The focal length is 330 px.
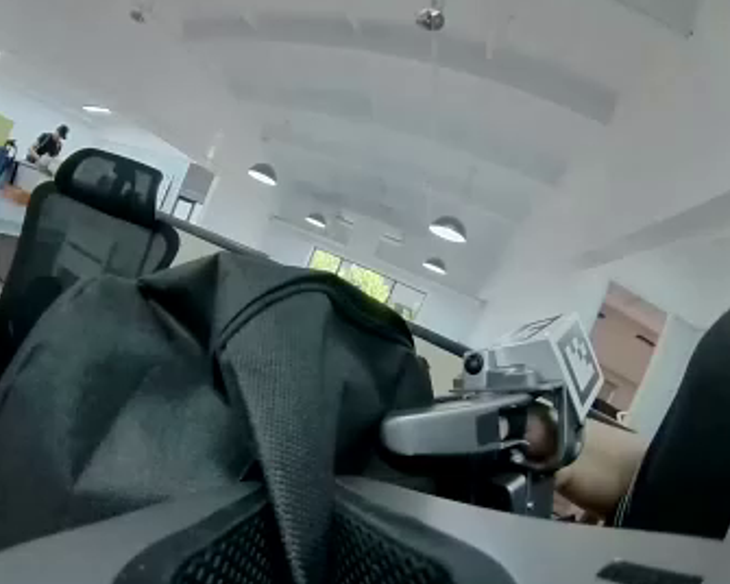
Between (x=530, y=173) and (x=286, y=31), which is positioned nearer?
(x=286, y=31)

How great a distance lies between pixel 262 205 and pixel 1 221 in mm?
4911

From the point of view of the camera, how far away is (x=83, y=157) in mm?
721

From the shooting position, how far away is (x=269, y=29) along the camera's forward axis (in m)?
3.137

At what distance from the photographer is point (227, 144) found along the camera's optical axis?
521.3 cm

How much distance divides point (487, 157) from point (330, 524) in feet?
14.273

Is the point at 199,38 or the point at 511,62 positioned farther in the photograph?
the point at 199,38

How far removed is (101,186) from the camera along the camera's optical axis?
75.7 centimetres

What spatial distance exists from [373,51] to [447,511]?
4.013 m

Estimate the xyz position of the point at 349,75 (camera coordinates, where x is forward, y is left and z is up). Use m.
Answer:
(3.506, 0.089, 2.521)

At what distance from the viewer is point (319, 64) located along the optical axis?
3470 millimetres

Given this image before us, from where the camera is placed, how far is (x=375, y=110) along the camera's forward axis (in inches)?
151.74

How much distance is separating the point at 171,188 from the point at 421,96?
14.657 feet

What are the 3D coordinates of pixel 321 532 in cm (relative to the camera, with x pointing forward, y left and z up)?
(8.3, 1.0, -7.2)

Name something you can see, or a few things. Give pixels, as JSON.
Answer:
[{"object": "mesh shoulder strap", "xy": [293, 463]}]

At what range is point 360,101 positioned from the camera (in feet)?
12.475

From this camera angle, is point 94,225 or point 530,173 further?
point 530,173

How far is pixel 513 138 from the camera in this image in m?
3.427
